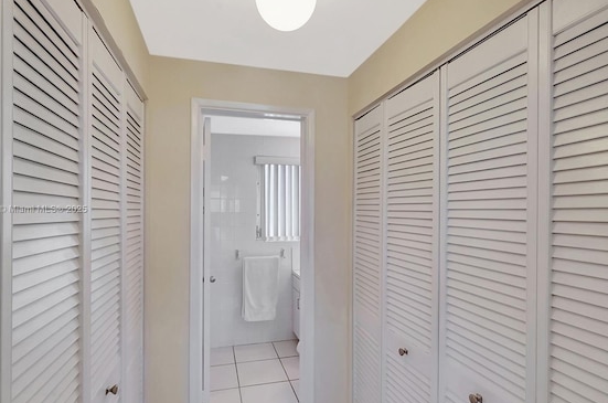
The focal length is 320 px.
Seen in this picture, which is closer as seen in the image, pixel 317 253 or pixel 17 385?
pixel 17 385

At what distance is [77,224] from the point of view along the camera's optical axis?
0.86m

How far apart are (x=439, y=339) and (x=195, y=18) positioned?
164cm

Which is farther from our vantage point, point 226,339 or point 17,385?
point 226,339

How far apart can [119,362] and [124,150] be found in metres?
0.83

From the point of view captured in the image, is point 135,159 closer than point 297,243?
Yes

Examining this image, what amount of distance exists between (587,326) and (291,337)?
3139 mm

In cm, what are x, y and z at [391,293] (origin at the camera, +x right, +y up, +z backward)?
(41, -44, -151)

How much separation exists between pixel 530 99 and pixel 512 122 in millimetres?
72

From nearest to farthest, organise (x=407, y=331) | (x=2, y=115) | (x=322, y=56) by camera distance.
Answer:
(x=2, y=115) < (x=407, y=331) < (x=322, y=56)

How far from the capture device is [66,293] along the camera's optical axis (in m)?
0.79

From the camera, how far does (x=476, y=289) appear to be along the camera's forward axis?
103cm

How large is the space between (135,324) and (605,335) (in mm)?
1669

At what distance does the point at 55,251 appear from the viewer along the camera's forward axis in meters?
0.75

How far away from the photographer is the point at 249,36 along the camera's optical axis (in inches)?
60.0

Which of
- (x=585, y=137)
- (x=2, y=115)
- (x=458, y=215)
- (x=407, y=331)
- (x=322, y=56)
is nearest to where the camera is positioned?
(x=2, y=115)

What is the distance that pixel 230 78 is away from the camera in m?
1.79

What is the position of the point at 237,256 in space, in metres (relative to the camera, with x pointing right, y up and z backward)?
(-0.71, -0.60, -3.39)

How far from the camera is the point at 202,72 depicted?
1.76m

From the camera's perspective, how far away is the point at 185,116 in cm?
174

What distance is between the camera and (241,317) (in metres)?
3.38

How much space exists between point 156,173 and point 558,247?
1.71m

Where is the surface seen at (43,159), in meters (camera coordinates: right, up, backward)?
(-0.57, 0.09, -0.69)
